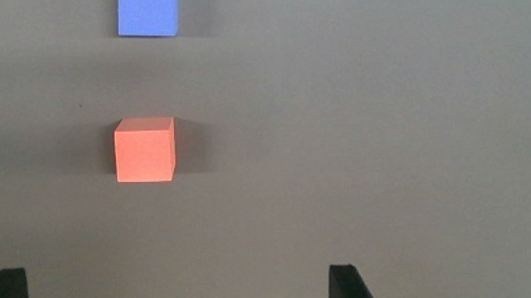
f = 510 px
Input: In the wrist camera image, what side-to-side and up-down translation aligns the tool tip with the purple block at 148,7?
Output: left: 5.3 cm; up: 10.2 cm
Input: Need the left-right offset of the orange block at 145,150 wrt the fingertips.
Output: left: 6.0 cm
Input: Report the distance the orange block at 145,150 lies ahead of the fingertips along the gripper's heading.
Output: about 40.3 cm
Input: the depth at the purple block at 148,7?
Output: about 53.5 cm
